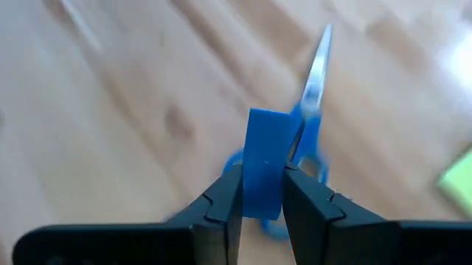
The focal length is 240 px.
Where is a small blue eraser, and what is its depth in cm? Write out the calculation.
Pixel: (268, 143)
Edge pixels: (256, 217), (272, 111)
Apparent size = sqrt((272 - 256)**2 + (217 - 111)**2) = 107 px
Physical size ~ 4.4 cm
Distance from the camera = focal length * physical size / apparent size = 240 * 4.4 / 107 = 9.9 cm
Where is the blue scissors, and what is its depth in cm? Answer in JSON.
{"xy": [305, 154], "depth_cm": 18.6}
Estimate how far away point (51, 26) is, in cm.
22.7
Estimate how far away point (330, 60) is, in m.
0.219
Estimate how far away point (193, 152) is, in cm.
19.3
